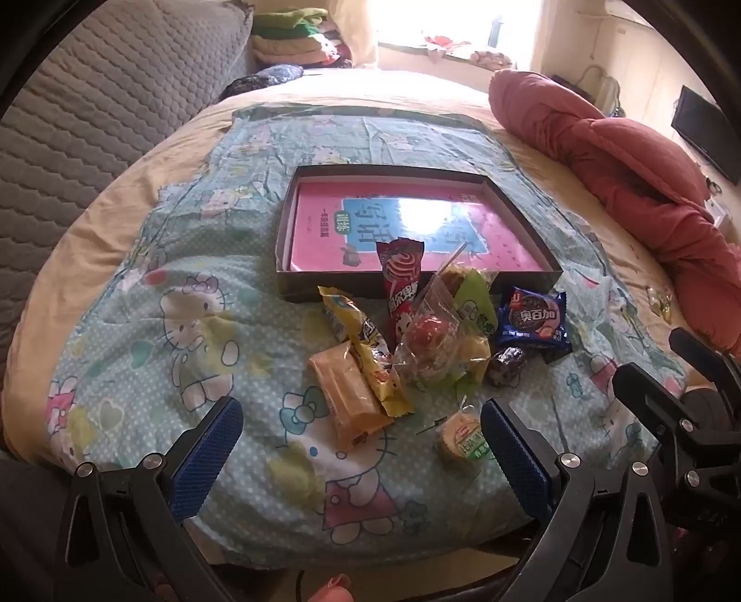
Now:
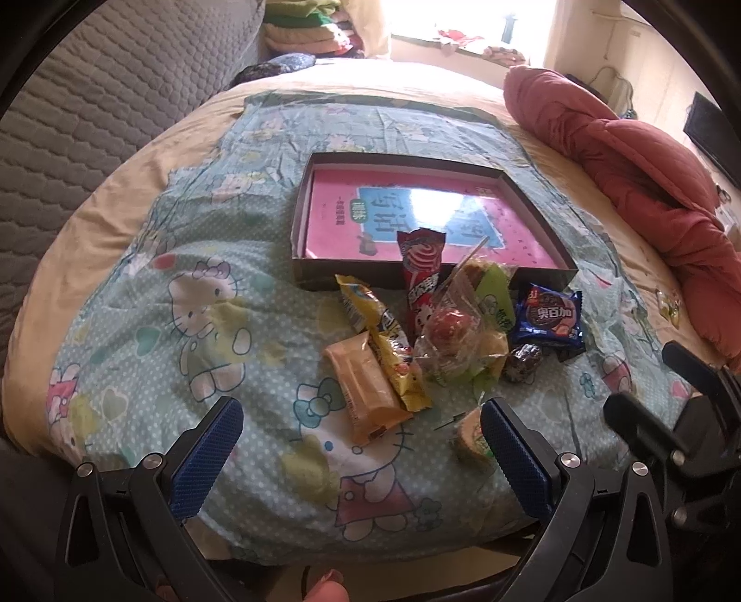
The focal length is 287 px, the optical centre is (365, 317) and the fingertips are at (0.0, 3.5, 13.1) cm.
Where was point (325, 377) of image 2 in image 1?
[310, 386]
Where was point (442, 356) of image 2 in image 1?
[420, 362]
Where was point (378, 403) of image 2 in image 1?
[359, 409]
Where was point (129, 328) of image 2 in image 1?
[123, 342]
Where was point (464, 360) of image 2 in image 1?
[443, 365]
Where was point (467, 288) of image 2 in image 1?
[445, 294]
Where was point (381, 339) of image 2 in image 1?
[362, 347]
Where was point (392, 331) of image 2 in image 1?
[372, 339]
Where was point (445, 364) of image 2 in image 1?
[424, 370]
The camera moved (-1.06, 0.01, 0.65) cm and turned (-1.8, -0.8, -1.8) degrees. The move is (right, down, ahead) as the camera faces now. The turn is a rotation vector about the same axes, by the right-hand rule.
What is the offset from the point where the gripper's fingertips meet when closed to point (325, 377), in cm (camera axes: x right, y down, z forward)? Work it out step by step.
Same point in image 1: (310, 386)
Lens distortion: too large to triangulate
Depth ≈ 19.3 cm
Right of the camera = (x - centre x) · depth / focal length = (325 - 365) · 19.3 / 287 = -2.7 cm
Down from the camera = (y - centre y) · depth / focal length = (377 - 317) · 19.3 / 287 = 4.0 cm
From the fingertips = (right, down, depth) - fingertips = (-2.7, 4.0, 19.3) - (0.0, 3.5, 13.1) = (-2.7, 0.5, 6.2) cm
Between the fingers? no
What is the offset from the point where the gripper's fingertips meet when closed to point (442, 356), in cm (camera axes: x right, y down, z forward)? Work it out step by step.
Same point in image 1: (420, 362)
Lens distortion: too large to triangulate
Depth ≈ 17.0 cm
Right of the camera ≈ 4.7 cm
Down from the camera ≈ 2.4 cm
From the fingertips = (right, down, depth) - fingertips = (4.7, 2.4, 17.0) - (0.0, 3.5, 13.1) = (4.7, -1.1, 3.9) cm
Between the fingers? no
